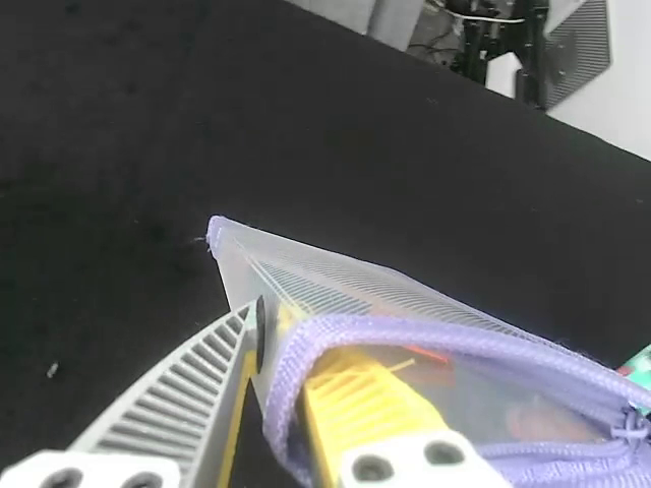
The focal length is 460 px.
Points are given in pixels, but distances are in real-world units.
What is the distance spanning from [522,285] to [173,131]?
0.977ft

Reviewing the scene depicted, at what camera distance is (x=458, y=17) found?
1472 mm

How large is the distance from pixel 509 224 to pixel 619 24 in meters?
0.98

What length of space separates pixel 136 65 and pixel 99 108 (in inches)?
1.78

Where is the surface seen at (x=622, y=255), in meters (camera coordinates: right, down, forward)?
(0.278, 0.017, 0.417)

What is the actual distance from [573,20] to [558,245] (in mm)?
1120

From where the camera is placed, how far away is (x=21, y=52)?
32.0 cm

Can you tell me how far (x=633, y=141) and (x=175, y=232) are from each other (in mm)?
979

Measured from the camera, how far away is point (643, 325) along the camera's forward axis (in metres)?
0.40

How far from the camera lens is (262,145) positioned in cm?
35.1

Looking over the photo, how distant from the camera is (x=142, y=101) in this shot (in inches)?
13.15

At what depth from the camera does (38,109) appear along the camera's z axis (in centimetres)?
31.1

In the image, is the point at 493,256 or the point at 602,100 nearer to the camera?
the point at 493,256

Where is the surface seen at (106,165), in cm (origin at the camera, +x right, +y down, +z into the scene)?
(-13.9, -4.8, 31.2)

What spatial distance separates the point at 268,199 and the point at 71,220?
0.13 m

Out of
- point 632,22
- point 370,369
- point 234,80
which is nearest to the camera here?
point 370,369

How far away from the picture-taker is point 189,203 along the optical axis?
0.32 m

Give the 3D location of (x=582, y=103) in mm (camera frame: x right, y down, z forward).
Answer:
(637, -317, 1097)

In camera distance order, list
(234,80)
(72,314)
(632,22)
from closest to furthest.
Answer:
(72,314) < (234,80) < (632,22)

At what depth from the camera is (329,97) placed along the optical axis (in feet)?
1.25

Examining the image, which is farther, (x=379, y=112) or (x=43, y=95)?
(x=379, y=112)

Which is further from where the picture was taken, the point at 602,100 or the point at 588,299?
the point at 602,100

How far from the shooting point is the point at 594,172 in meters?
0.44
